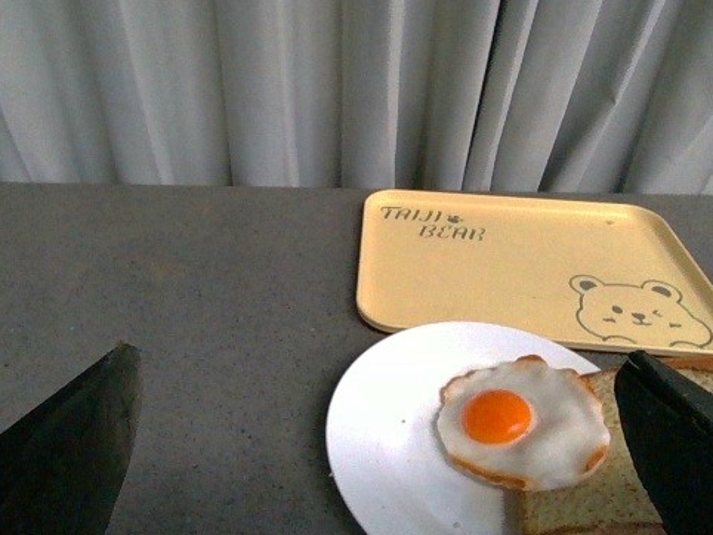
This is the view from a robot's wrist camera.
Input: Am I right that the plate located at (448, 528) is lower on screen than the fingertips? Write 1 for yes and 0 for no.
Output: 1
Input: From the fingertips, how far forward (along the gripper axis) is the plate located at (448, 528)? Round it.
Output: approximately 5 inches
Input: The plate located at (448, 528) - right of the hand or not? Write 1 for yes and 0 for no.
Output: 1
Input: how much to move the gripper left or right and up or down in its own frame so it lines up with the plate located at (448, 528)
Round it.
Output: right 2 inches, down 9 inches
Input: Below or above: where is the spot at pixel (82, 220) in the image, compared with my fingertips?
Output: above
